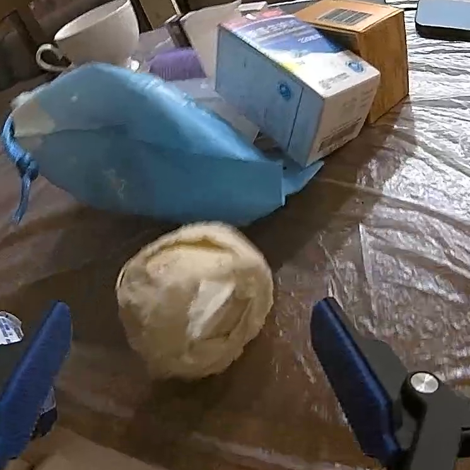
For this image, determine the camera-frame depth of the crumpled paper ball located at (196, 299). Its depth is about 11.1 cm.
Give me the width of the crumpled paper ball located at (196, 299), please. About 5.3 cm.
